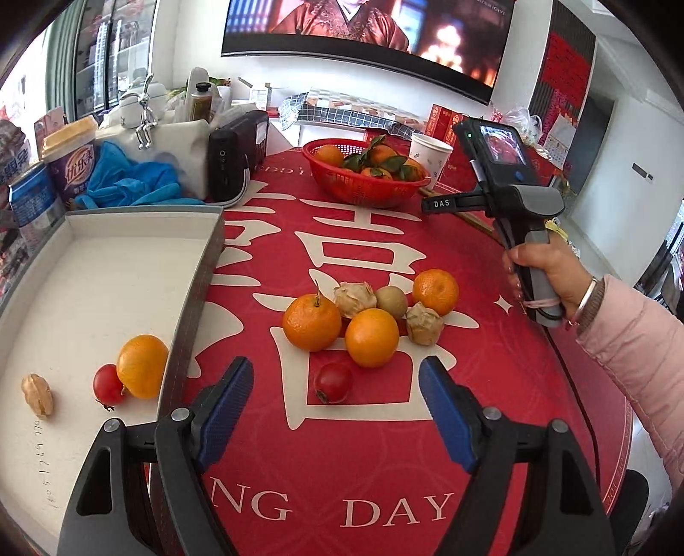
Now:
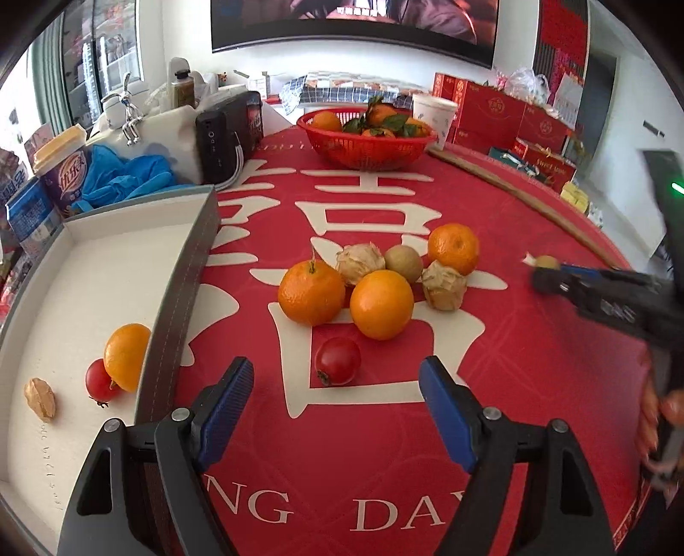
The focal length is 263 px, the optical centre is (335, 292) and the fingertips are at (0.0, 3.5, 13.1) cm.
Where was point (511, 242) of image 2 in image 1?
[487, 285]
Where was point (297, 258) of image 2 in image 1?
[296, 287]
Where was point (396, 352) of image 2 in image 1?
[381, 378]
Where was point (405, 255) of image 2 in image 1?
[394, 295]
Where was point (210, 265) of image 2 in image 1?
[214, 284]
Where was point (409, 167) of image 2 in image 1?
[401, 206]
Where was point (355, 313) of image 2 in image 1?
[349, 344]
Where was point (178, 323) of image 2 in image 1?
[189, 338]
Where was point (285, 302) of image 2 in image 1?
[290, 329]
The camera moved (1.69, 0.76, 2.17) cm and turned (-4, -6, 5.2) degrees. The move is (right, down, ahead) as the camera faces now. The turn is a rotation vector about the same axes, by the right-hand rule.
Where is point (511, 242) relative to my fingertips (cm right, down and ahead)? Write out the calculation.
Match in image 1: (487, 285)
Lens distortion: too large to triangulate
Estimated depth ≈ 20.7 cm
Right of the camera ≈ 16.8 cm
Down from the camera ≈ -4.8 cm
From the fingertips = (right, down, depth) - fingertips = (16.8, -4.8, 20.7) - (0.0, 3.5, 13.1) = (16.8, -8.3, 7.6) cm
Between the fingers? no
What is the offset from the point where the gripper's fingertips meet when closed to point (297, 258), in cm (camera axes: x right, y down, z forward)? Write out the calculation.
Match in image 1: (296, 287)
Lens distortion: small
Corrected for the turn = (296, 287) rotated by (4, 6, -5.2) degrees = (323, 271)
Shift in x = 323 - 297 = 26 px
Pixels from centre = 323 - 335 = -12 px
Depth = (focal length · move right - pixels from centre · move ahead) / shift = (263 · 1.69 - (-12) · 2.17) / 26 = (444.47 - (-26.04)) / 26 = 470.51 / 26 = 18.1 cm
Right of the camera = (x - centre x) · depth / focal length = (297 - 335) · 18.1 / 263 = -2.6 cm
Down from the camera = (y - centre y) · depth / focal length = (258 - 292) · 18.1 / 263 = -2.3 cm
From the fingertips = (right, down, depth) - fingertips = (-2.6, -2.3, 18.1) - (0.0, 3.5, 13.1) = (-2.6, -5.8, 5.0) cm
Between the fingers? no
